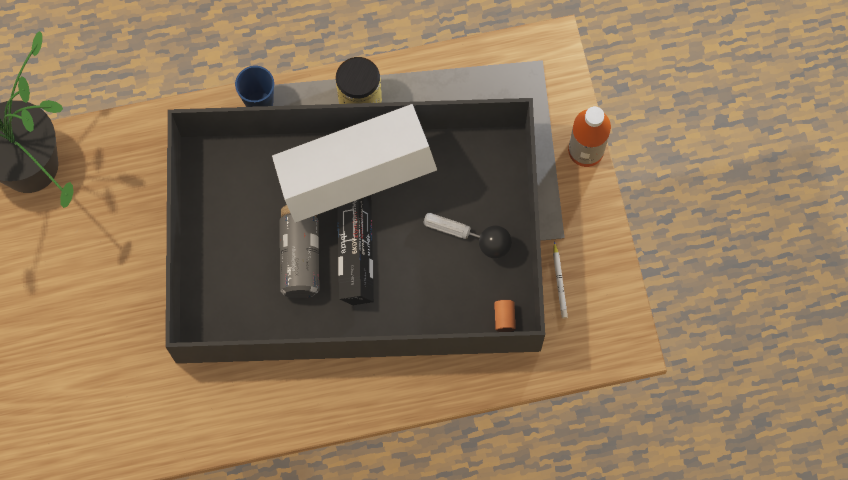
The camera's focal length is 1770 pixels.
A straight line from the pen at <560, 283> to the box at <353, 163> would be 0.40 meters long.
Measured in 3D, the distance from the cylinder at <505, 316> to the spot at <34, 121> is 0.83 meters.
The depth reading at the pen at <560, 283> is 2.93 meters.
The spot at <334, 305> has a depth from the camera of 2.93 meters.
